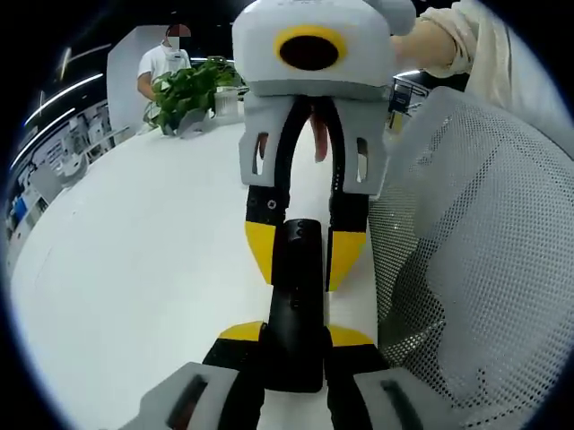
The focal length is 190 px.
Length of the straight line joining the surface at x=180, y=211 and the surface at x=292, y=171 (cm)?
18.0 centimetres
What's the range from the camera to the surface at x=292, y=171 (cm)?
29.3 centimetres or so.
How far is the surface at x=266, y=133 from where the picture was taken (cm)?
About 10.1 centimetres from the camera.
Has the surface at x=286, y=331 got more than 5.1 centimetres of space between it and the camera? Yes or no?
yes
